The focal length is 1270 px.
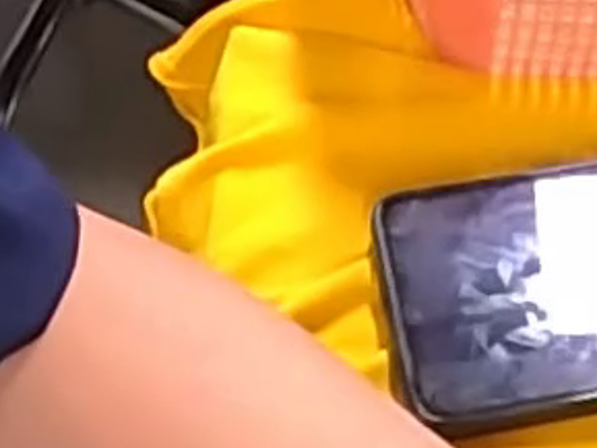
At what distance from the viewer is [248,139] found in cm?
40.3

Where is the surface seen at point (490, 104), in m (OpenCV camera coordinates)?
(0.062, -0.038, 0.404)

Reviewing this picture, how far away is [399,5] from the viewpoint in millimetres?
434

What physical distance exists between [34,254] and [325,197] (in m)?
0.128

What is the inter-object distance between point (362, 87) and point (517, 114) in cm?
5.1

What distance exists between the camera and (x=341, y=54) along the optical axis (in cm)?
42.6

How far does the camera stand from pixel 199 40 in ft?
1.453

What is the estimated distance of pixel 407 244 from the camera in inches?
14.22

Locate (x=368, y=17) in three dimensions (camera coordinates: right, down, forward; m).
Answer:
(0.024, -0.071, 0.435)

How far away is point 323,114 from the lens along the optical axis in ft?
1.329

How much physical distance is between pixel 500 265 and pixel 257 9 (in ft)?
0.461

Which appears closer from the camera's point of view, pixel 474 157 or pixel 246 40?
pixel 474 157

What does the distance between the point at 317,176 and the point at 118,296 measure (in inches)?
4.96

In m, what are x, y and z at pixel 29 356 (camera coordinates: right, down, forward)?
(-0.056, 0.028, 0.272)

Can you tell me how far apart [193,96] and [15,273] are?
0.179 m

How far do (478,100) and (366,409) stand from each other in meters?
0.163

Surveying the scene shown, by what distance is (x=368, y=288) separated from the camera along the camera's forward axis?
36.5 cm

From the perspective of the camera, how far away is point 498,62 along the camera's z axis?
15.84 inches

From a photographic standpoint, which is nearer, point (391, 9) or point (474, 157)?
point (474, 157)

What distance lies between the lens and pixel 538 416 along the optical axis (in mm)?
333

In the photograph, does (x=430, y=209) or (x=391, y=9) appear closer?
(x=430, y=209)
